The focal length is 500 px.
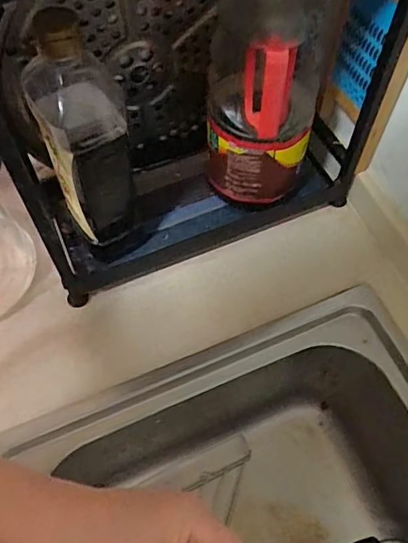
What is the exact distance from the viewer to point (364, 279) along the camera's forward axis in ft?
1.90

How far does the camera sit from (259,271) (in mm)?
586

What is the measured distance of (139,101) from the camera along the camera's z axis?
0.56 metres

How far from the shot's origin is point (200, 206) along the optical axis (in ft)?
1.98

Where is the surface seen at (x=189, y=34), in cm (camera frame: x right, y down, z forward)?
(-1.5, -25.0, 52.0)

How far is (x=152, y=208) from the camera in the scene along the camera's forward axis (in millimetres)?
596

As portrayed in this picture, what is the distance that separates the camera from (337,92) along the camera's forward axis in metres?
0.55

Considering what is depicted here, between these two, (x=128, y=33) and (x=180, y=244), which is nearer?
(x=128, y=33)

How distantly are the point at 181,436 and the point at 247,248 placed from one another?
26.0 centimetres

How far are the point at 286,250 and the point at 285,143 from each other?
14.1 centimetres

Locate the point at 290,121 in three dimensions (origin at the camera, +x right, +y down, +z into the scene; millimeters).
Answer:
(86, -148, 489)

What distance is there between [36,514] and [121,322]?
30.8 cm

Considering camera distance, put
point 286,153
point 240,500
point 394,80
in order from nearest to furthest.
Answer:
point 394,80, point 286,153, point 240,500

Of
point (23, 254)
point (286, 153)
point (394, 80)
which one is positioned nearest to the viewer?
point (394, 80)

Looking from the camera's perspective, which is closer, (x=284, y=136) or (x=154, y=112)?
(x=284, y=136)

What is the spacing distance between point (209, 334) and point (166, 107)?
0.27 metres

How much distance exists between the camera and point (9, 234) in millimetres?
594

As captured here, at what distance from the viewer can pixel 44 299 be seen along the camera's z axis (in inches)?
22.30

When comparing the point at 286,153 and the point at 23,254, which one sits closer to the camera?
the point at 286,153

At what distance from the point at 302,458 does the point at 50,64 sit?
1.835 feet

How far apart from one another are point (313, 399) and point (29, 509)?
0.50 metres

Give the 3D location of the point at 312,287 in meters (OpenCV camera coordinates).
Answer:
(0.124, 0.019, 0.574)

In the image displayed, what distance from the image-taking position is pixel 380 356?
0.55m
